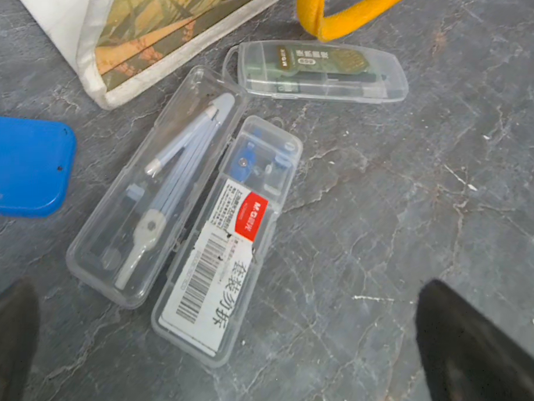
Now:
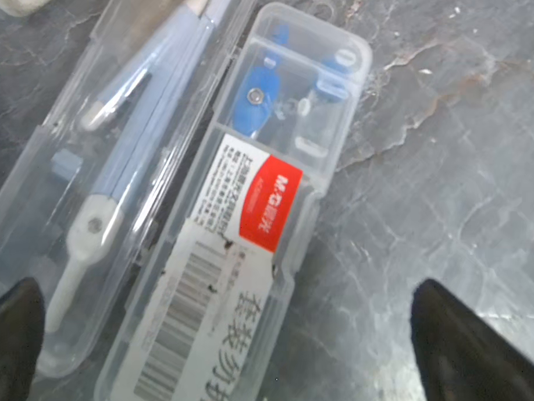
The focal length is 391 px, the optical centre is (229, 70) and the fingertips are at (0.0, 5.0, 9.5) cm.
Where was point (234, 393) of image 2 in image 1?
[231, 315]
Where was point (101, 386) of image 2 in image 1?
[156, 311]
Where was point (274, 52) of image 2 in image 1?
[253, 140]
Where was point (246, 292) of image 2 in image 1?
[238, 261]
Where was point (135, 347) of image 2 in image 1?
[177, 288]
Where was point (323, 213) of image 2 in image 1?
[278, 233]
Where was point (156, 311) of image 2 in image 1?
[189, 268]
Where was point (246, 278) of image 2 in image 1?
[238, 254]
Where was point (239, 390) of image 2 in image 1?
[234, 314]
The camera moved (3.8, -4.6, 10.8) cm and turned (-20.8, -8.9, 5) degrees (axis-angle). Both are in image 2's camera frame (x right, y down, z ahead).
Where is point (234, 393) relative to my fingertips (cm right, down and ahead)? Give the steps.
Same point in image 1: (231, 315)
Lens distortion: small
Corrected for the turn = (231, 315) rotated by (20.8, 8.9, -5) degrees = (301, 147)
Shift in y = 147 − 393 = -246 px
Pixels from centre = 147 − 70 = 77 px
Depth = (focal length × move down − pixels from centre × move ahead) / shift = (391 × (-4.6) − 77 × 10.8) / (-246) = (-1798.6 − 831.6) / (-246) = -2630.2 / (-246) = 10.7 cm
Right of the camera ≈ 0.1 cm
Down from the camera ≈ 8.3 cm
From the fingertips = (right, down, depth) − fingertips = (0.1, 8.3, 10.7) − (0.0, 5.0, 9.5) = (0.1, 3.3, 1.2) cm
Would closing now pinch that exact spot? no
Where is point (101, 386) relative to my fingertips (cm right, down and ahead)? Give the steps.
Same point in image 1: (156, 311)
Lens distortion: small
Corrected for the turn = (156, 311) rotated by (20.8, 8.9, -5) degrees = (236, 145)
Shift in y = 145 − 386 = -241 px
Pixels from centre = 145 − 70 = 75 px
Depth = (focal length × move down − pixels from centre × move ahead) / shift = (391 × (-4.6) − 75 × 10.8) / (-241) = (-1798.6 − 810) / (-241) = -2608.6 / (-241) = 10.8 cm
Right of the camera ≈ -3.6 cm
Down from the camera ≈ 8.2 cm
From the fingertips = (right, down, depth) − fingertips = (-3.6, 8.2, 10.8) − (0.0, 5.0, 9.5) = (-3.6, 3.2, 1.3) cm
Would closing now pinch that exact spot? no
